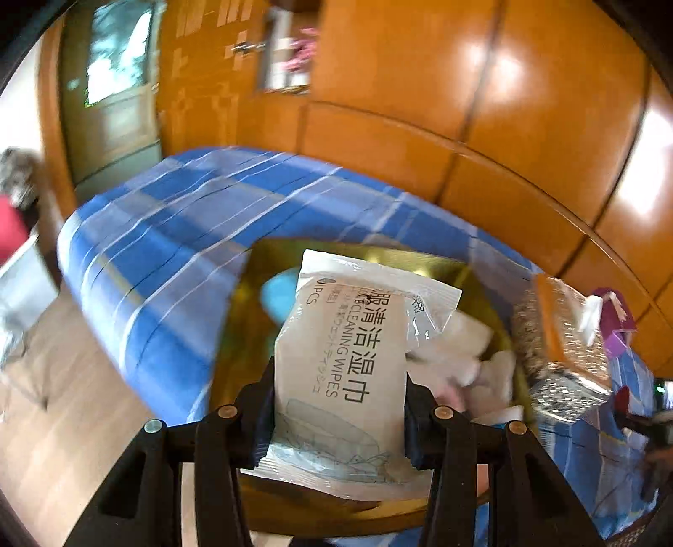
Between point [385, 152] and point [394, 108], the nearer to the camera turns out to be point [394, 108].
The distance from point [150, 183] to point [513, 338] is 0.753 meters.
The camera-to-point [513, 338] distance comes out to 0.280 meters.
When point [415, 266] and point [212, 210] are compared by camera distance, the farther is point [212, 210].
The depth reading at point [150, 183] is 0.448 meters.
